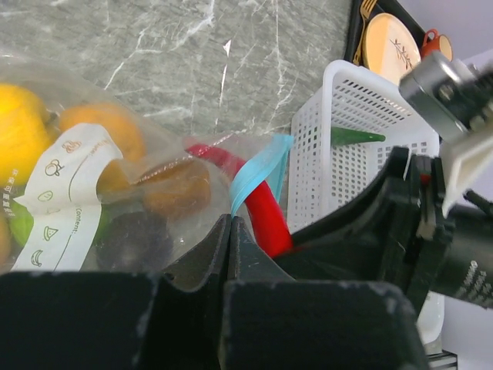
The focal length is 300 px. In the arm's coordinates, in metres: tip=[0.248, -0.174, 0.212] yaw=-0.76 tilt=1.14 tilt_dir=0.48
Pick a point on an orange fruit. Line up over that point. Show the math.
Orange fruit: pixel (115, 180)
Spot straight below the gripper: (130, 226)
Error right in the image ≈ -0.022 m
Error up in the image ≈ 0.041 m
Image right, in the arm's axes = (cos(yaw), sin(yaw)) = (cos(-0.76), sin(-0.76)) = (0.725, -0.689)
Image up, in the arm's axes = (-sin(yaw), cos(yaw)) = (0.689, 0.725)
Move = error right × image right + error up × image up = -0.022 × (0.725, -0.689) + 0.041 × (0.689, 0.725) = (0.012, 0.045) m
Target = tip + move = (0.248, -0.174) + (0.012, 0.045) = (0.260, -0.129) m
Distance to move = √(0.012² + 0.045²) = 0.047 m
Already lined up (within 0.02 m)? 0.047 ≥ 0.02, so no
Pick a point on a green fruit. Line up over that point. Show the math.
Green fruit: pixel (21, 223)
Spot straight below the gripper: (130, 226)
Error right in the image ≈ -0.088 m
Error up in the image ≈ 0.000 m
Image right, in the arm's axes = (cos(yaw), sin(yaw)) = (cos(-0.76), sin(-0.76)) = (0.725, -0.689)
Image up, in the arm's axes = (-sin(yaw), cos(yaw)) = (0.689, 0.725)
Move = error right × image right + error up × image up = -0.088 × (0.725, -0.689) + 0.000 × (0.689, 0.725) = (-0.064, 0.061) m
Target = tip + move = (0.248, -0.174) + (-0.064, 0.061) = (0.184, -0.113) m
Distance to move = √((-0.064)² + 0.061²) = 0.088 m
Already lined up (within 0.02 m)? 0.088 ≥ 0.02, so no
